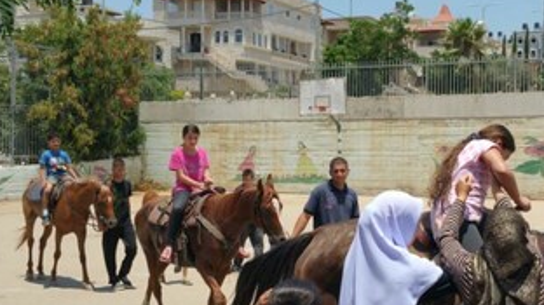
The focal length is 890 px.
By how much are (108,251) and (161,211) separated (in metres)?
2.71

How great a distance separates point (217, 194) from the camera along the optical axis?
1051 centimetres

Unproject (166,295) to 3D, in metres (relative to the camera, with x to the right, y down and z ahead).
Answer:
(-1.47, 2.02, 12.79)

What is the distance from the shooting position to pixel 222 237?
32.4 ft

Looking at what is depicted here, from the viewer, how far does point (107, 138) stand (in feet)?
111

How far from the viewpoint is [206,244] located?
999 cm

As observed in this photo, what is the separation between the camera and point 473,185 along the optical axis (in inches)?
203

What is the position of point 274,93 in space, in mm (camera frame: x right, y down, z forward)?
(124, -2258, 34351)

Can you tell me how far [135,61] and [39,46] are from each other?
335 centimetres

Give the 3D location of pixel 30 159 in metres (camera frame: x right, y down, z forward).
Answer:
(-8.09, 0.26, 31.35)

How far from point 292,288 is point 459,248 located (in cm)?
122

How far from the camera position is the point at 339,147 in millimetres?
32150

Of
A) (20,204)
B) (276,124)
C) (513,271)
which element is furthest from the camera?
(276,124)

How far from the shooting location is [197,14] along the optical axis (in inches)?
3205

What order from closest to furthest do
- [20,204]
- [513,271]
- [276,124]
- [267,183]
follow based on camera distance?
[513,271] < [267,183] < [20,204] < [276,124]

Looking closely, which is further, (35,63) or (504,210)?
(35,63)

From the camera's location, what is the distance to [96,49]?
107ft

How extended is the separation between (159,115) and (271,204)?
2631cm

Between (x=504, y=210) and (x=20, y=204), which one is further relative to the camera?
(x=20, y=204)

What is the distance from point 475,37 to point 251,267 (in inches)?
1939

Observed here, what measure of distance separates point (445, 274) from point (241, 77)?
147ft

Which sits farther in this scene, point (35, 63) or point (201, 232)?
point (35, 63)

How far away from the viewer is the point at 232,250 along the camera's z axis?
391 inches
